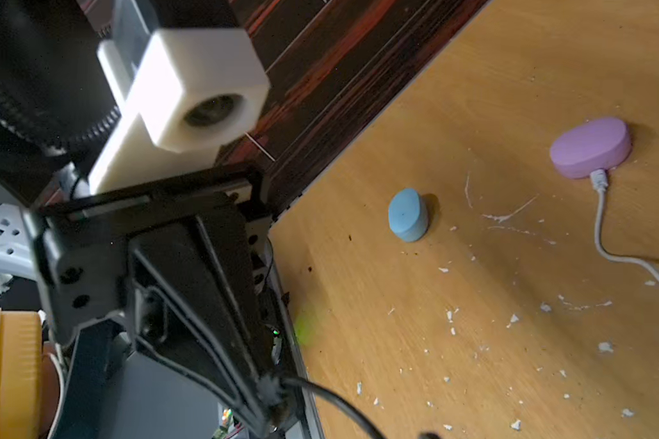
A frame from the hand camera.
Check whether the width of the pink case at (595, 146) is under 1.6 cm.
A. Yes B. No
B
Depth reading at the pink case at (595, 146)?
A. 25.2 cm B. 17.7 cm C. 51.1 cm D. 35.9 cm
D
